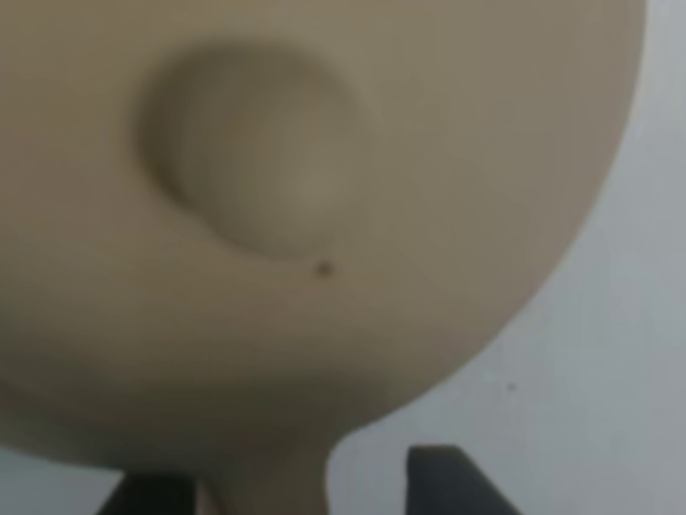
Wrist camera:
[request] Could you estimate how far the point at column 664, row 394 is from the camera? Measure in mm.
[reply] roughly 191 millimetres
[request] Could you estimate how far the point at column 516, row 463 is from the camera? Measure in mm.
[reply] roughly 191 millimetres
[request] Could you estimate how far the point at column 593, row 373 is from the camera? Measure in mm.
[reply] roughly 185 millimetres
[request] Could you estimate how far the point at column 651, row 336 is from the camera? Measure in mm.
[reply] roughly 184 millimetres
